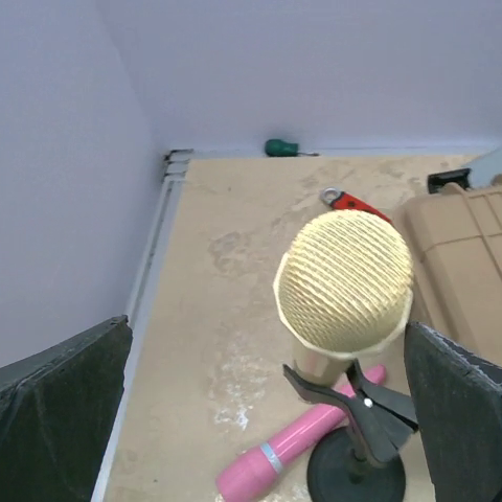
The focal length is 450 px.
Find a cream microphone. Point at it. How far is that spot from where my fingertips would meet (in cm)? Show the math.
Where the fingertips would meet: pixel (268, 329), depth ≈ 14.8 cm
Cream microphone: pixel (342, 282), depth ≈ 14.4 cm
Ahead = object depth − fingertip depth = 14.4 − 14.8 = -0.4 cm
Right of the fingertips ≈ 2.4 cm
Down from the fingertips ≈ -1.5 cm
Distance = √(ahead² + right² + down²) = √((-0.4)² + 2.4² + (-1.5)²) = 2.9 cm
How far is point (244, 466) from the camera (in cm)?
48.5
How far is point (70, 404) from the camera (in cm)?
10.4
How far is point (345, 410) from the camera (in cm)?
25.0
